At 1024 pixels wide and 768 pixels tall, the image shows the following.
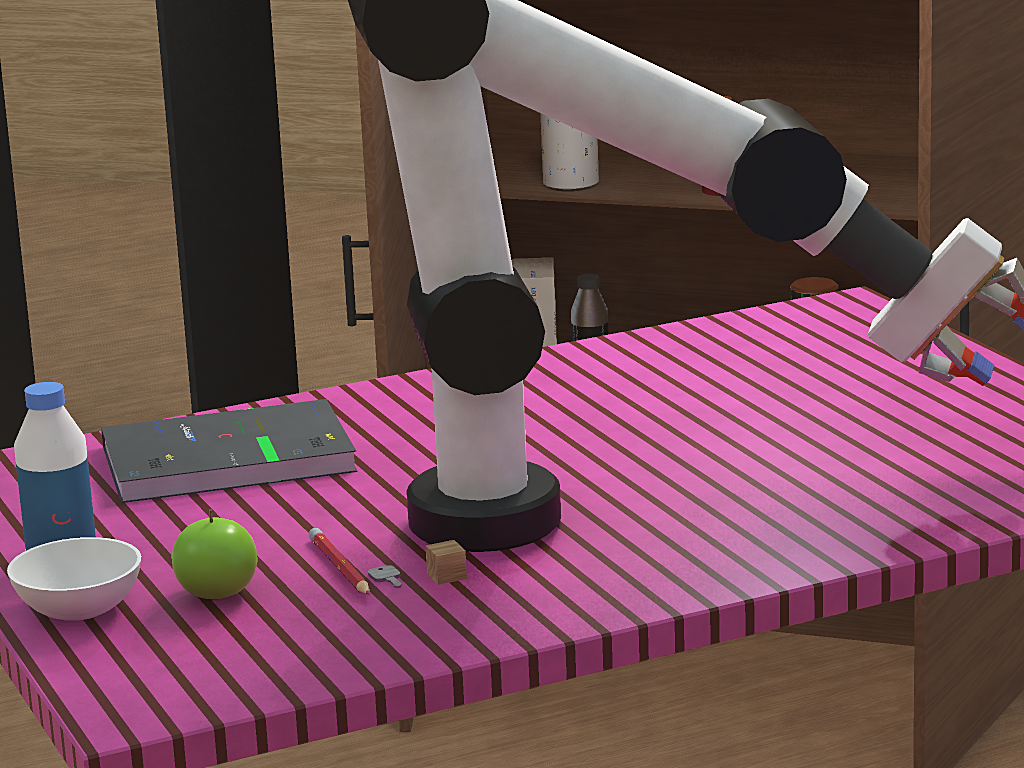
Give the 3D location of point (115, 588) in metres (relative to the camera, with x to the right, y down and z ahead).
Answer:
(-0.297, 0.153, 1.997)

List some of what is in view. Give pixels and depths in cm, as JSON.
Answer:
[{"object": "bowl", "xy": [75, 576], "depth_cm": 206.8}, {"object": "bottle", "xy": [52, 470], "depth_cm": 207.4}]

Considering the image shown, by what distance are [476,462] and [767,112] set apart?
37.2cm

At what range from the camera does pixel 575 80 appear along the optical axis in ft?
6.710

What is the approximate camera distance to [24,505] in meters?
2.094

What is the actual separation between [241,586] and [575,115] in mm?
444

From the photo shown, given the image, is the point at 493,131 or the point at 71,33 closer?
the point at 493,131

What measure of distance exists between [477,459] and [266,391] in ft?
5.014

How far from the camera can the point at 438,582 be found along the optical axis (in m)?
2.052

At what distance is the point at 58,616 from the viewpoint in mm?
2003

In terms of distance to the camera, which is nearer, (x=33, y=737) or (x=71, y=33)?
(x=33, y=737)

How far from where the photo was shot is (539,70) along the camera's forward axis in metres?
2.032

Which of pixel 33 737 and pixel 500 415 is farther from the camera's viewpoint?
pixel 33 737

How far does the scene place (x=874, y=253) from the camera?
216.0 centimetres

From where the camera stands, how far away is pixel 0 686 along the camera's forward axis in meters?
3.534

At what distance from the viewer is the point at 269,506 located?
7.279 ft

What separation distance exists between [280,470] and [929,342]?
0.556m

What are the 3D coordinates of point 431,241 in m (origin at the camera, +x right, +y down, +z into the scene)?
(-0.062, -0.109, 2.051)
